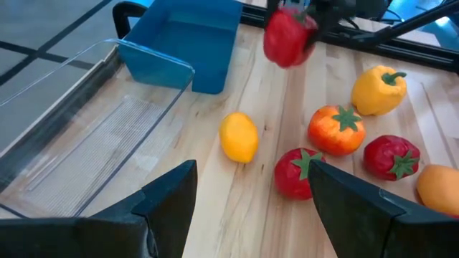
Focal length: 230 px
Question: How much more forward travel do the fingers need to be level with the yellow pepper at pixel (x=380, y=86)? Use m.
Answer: Roughly 0.288 metres ahead of the tips.

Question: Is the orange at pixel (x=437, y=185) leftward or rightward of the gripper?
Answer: From what I can see, right.

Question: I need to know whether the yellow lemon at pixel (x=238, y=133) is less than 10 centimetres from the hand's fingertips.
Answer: No.

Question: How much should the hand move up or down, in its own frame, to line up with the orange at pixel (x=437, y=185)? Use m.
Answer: It's 0.118 metres down in the gripper's frame.

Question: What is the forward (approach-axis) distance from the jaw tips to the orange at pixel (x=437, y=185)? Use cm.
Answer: It's 16.8 centimetres.

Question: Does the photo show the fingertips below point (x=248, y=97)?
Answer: Yes.

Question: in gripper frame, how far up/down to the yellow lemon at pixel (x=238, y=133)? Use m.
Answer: It's 0.056 metres down in the gripper's frame.

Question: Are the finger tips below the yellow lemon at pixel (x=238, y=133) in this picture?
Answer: Yes.

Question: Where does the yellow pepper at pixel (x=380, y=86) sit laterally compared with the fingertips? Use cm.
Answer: Should be 23.5 centimetres right.

